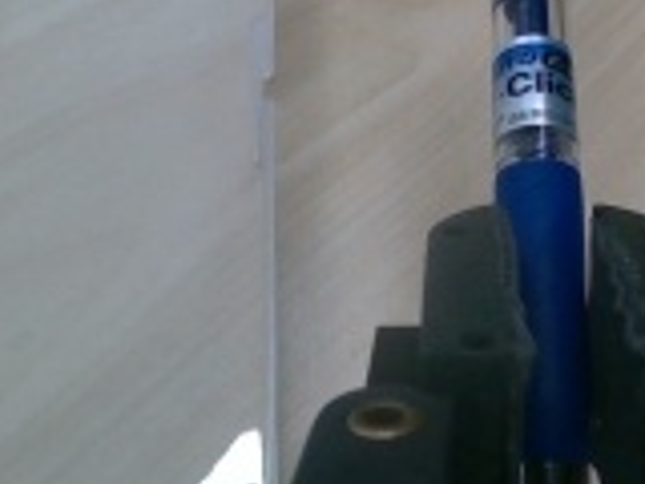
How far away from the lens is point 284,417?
157 millimetres

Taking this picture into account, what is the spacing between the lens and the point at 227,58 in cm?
19.8

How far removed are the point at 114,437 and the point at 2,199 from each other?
5.4cm

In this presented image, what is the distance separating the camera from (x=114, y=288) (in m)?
0.17

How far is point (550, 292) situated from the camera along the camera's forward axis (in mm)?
96

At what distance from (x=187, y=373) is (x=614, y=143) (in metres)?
0.10

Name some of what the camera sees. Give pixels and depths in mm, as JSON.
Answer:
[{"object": "blue pen", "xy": [534, 123], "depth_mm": 107}]

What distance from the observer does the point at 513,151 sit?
0.11 m

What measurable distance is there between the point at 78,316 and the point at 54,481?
0.097 ft

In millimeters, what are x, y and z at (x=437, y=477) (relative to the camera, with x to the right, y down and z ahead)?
(9, 17, 64)

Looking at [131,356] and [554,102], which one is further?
[131,356]

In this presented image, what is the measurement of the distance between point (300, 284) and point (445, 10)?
0.267ft

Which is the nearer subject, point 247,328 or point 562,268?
point 562,268

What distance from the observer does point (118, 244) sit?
17.4 centimetres

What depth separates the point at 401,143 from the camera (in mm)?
188

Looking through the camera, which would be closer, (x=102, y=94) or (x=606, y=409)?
(x=606, y=409)

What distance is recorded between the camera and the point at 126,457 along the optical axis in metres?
0.15

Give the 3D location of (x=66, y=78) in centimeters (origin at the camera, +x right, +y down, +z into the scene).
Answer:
(-5.3, -3.4, 19.4)
